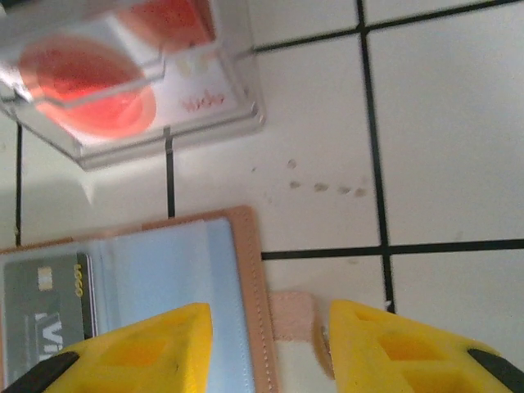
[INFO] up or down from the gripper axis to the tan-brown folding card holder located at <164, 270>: Down.
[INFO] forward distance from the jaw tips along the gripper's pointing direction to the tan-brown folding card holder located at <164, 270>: 5.7 cm.
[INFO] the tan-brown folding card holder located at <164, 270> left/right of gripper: Left.
